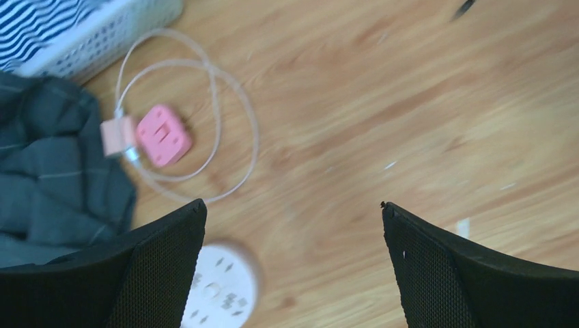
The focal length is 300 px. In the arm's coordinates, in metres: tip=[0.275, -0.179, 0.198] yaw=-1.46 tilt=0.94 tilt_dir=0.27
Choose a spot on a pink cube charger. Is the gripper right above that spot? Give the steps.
Pink cube charger: at (163, 137)
Going straight down, the gripper lands at: (332, 191)
Gap right in the picture ≈ -0.200 m
Gap up in the picture ≈ 0.063 m
Picture right, in the arm's axes = (cos(yaw), sin(yaw)) = (cos(-1.46), sin(-1.46)) = (0.111, -0.994)
Picture up, in the arm's axes = (-sin(yaw), cos(yaw)) = (0.994, 0.111)
Move = gap right · picture right + gap up · picture up = -0.200 · (0.111, -0.994) + 0.063 · (0.994, 0.111) = (0.040, 0.206) m
Goal = tip + move = (0.275, -0.179) + (0.040, 0.206) = (0.315, 0.027) m
Length of the move = √(0.040² + 0.206²) = 0.210 m
Lined up (within 0.02 m)? 0.210 ≥ 0.02, so no
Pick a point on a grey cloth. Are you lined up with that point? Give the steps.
Grey cloth: at (67, 189)
Going straight down, the gripper lands at: (332, 191)
Gap right in the picture ≈ -0.283 m
Gap up in the picture ≈ -0.002 m
Picture right, in the arm's axes = (cos(yaw), sin(yaw)) = (cos(-1.46), sin(-1.46)) = (0.111, -0.994)
Picture up, in the arm's axes = (-sin(yaw), cos(yaw)) = (0.994, 0.111)
Move = gap right · picture right + gap up · picture up = -0.283 · (0.111, -0.994) + (-0.002) · (0.994, 0.111) = (-0.033, 0.281) m
Goal = tip + move = (0.275, -0.179) + (-0.033, 0.281) = (0.242, 0.102) m
Length of the move = √((-0.033)² + 0.281²) = 0.283 m
Lined up (within 0.02 m)? 0.283 ≥ 0.02, so no
